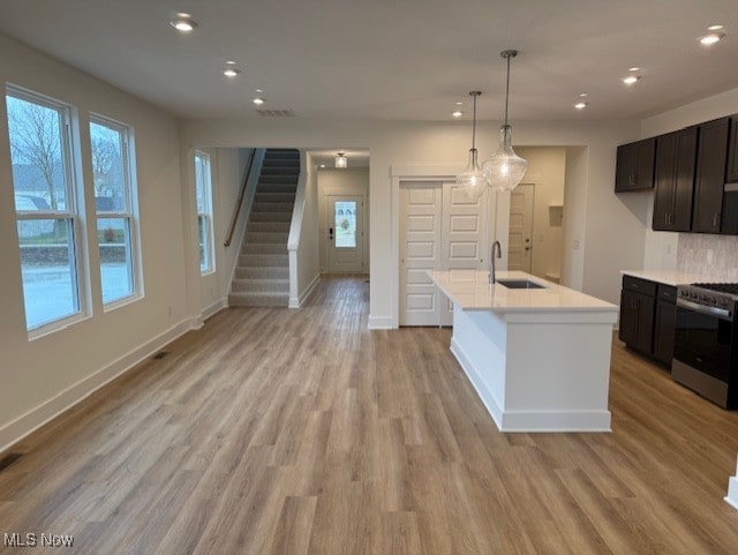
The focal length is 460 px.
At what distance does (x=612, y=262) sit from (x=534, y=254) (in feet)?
7.88

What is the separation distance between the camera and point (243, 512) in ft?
7.82

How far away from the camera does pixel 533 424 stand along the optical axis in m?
3.29

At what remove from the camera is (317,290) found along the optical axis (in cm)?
954

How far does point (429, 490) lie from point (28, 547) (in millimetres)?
1952

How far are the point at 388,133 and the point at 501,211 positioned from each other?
1799mm

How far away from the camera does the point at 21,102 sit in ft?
11.0

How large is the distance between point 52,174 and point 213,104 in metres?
1.94

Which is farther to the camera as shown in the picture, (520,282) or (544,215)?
(544,215)

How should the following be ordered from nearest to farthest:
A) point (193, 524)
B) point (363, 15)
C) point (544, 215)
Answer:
point (193, 524) < point (363, 15) < point (544, 215)

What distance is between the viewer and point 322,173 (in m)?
12.0

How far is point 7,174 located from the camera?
307cm

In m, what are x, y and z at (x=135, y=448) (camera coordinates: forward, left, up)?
(3.05, 1.54, -1.12)

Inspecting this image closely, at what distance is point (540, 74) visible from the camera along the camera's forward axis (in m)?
3.93

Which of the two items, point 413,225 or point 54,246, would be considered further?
point 413,225

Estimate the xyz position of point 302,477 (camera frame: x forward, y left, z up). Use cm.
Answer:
(271, 39, -116)

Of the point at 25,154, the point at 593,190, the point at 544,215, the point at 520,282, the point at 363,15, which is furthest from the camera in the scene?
the point at 544,215

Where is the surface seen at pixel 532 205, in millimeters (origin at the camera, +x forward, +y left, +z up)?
(8258, -2907, 1274)

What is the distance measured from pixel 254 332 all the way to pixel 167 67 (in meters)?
3.35

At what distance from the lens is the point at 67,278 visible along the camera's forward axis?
150 inches

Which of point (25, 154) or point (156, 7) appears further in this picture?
point (25, 154)

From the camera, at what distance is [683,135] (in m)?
4.57

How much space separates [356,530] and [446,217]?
180 inches
